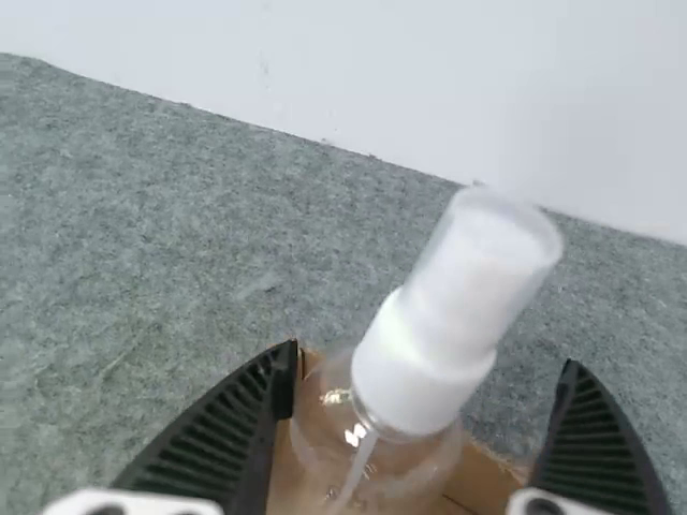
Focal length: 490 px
How much further from the lens than point (194, 454) is point (121, 53)? -> approx. 24.2 cm
How much further from the lens than point (633, 94) is point (536, 163)? -> approx. 5.1 cm
How much further from the lens than point (403, 35) is point (256, 89)? -> approx. 4.9 cm
From where this photo was taken, how far away is point (654, 156)? -> approx. 28.0 cm
